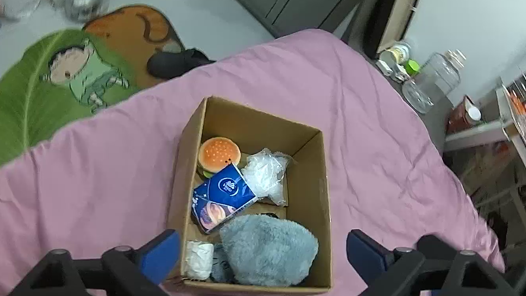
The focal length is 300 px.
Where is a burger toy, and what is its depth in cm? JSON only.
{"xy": [219, 153], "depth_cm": 34.8}
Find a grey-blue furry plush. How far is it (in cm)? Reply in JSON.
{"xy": [270, 250], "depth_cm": 26.1}
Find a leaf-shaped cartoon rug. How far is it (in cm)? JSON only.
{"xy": [49, 85], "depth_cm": 72.6}
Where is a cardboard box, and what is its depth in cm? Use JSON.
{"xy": [325, 199], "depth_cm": 31.8}
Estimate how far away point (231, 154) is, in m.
0.36
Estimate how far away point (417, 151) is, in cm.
60.2
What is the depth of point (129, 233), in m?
0.29
